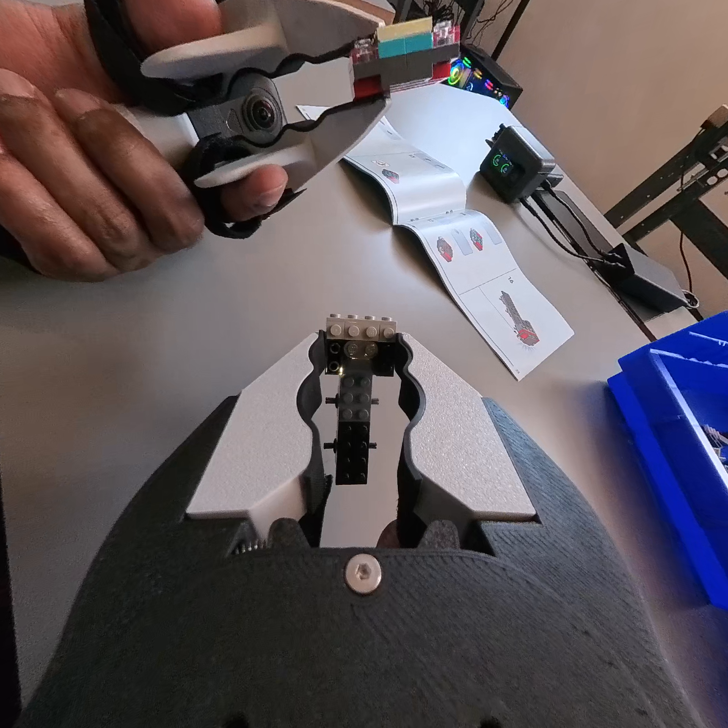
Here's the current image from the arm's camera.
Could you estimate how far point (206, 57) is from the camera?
0.103 m

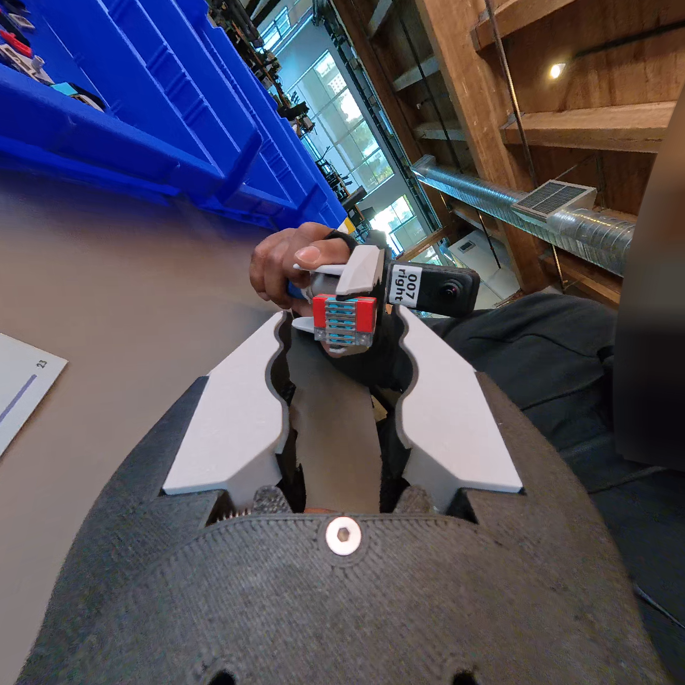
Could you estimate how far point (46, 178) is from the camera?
0.173 m

